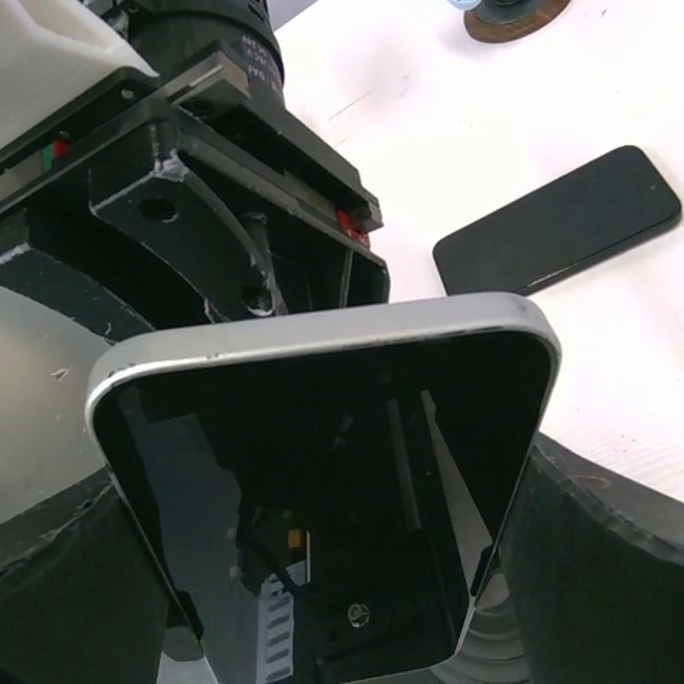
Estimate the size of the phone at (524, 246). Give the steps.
True size ≈ 14.9 cm
Opposite edges: (444, 287), (662, 178)
Apparent size = sqrt((662 - 444)^2 + (287 - 178)^2) = 244 px
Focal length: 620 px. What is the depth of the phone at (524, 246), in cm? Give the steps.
Depth = focal length * true size / apparent size = 620 * 14.9 / 244 = 37.9 cm
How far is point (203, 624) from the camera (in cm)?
13.0
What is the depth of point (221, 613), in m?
0.131
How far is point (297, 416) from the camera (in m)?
0.096
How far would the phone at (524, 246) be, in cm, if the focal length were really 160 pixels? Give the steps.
Depth = focal length * true size / apparent size = 160 * 14.9 / 244 = 9.8 cm
